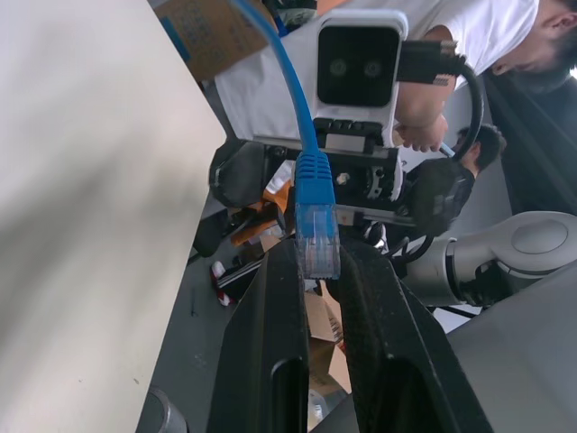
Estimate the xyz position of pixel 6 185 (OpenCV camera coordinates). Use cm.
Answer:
(-15.5, -1.8, 19.3)

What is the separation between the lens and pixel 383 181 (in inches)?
7.05

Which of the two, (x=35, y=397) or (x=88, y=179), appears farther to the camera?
(x=88, y=179)

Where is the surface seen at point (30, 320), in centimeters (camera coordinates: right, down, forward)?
(-12.9, 5.1, 17.5)

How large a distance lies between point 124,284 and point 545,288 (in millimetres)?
294

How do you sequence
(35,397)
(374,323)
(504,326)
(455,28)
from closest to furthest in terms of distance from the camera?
1. (374,323)
2. (35,397)
3. (504,326)
4. (455,28)

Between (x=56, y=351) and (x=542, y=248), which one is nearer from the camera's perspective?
(x=56, y=351)

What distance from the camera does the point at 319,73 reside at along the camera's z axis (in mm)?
191

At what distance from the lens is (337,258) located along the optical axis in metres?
0.088

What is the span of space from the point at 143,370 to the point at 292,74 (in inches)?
8.04

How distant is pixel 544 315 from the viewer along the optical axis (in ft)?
0.777

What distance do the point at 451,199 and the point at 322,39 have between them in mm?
102

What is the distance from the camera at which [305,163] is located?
0.368 feet

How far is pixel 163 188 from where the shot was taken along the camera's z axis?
354 mm

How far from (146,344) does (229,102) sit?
0.720m

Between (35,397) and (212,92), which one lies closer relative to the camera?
(35,397)

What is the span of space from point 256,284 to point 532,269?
0.277 meters

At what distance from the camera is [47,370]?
173 mm

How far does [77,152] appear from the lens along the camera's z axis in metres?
0.260

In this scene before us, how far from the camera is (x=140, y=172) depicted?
326mm

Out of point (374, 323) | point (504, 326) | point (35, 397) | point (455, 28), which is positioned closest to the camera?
point (374, 323)

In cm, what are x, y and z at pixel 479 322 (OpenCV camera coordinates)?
(13.5, 7.4, 25.0)
